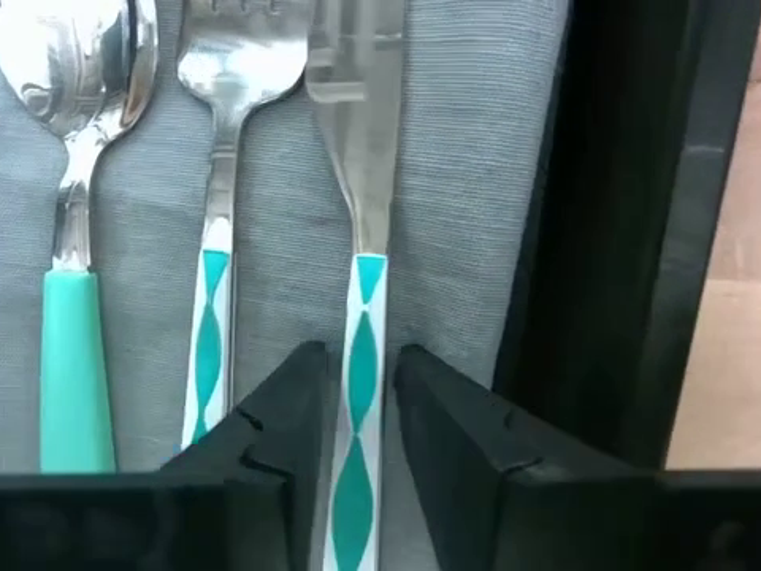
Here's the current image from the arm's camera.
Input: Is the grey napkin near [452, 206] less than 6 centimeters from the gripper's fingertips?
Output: Yes.
